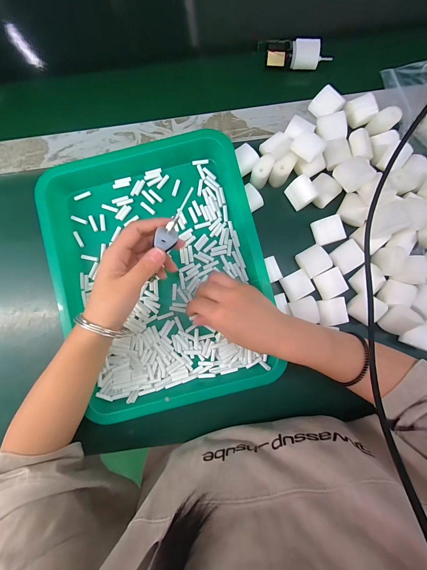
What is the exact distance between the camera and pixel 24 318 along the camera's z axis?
13.12 inches

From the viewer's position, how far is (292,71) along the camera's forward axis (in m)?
0.364

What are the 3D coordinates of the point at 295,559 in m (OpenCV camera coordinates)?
(0.054, 0.180, 0.162)

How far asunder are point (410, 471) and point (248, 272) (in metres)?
0.240

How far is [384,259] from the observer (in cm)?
31.2

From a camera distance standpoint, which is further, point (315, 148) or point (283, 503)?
point (315, 148)

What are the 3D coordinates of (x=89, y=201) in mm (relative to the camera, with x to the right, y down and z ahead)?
(-171, -115, 340)

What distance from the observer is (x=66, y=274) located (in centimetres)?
30.9

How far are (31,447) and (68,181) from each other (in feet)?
1.025

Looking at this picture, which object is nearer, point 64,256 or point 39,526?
point 39,526

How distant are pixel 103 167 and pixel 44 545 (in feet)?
1.300

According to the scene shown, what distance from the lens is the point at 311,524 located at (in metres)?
0.183

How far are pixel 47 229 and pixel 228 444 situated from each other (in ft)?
1.117

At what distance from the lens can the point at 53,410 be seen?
255mm

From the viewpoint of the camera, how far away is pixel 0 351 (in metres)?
0.330

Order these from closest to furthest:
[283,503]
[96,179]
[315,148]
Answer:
[283,503]
[315,148]
[96,179]

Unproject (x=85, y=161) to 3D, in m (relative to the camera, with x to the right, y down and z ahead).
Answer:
(-0.169, -0.163, 0.325)

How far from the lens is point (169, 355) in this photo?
1.047ft

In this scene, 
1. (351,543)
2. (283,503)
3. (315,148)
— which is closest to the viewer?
(351,543)

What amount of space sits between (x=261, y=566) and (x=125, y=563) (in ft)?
0.379

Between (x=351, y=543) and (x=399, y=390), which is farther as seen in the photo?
(x=399, y=390)

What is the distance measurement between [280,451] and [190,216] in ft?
0.955

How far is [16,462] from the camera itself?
24.8cm
